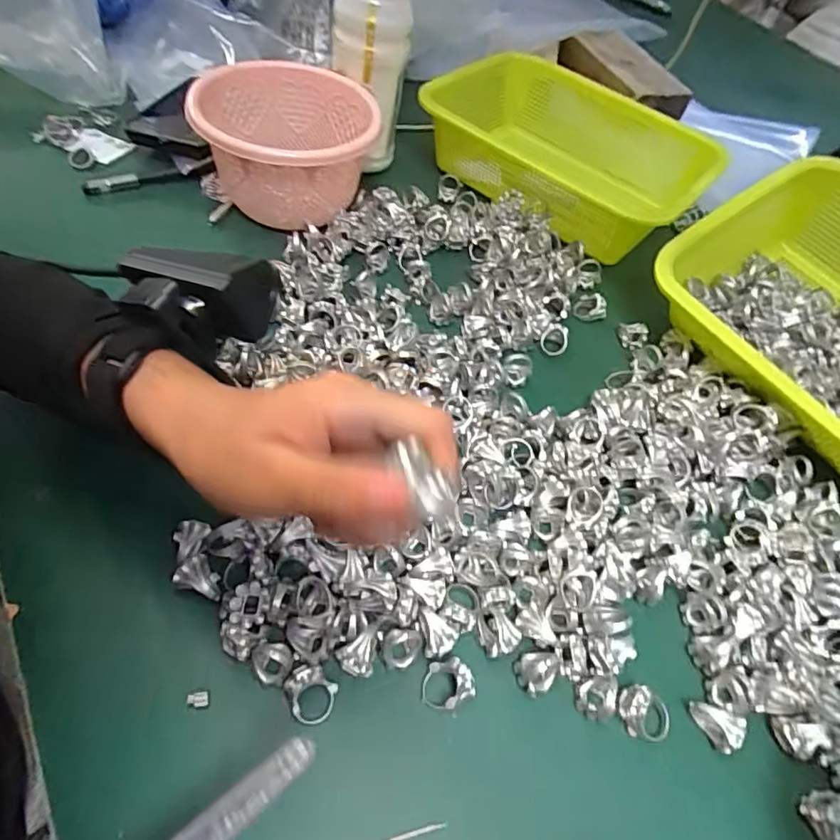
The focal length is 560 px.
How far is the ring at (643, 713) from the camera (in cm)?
28.6
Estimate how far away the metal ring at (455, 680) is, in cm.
28.0
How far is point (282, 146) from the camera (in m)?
0.42
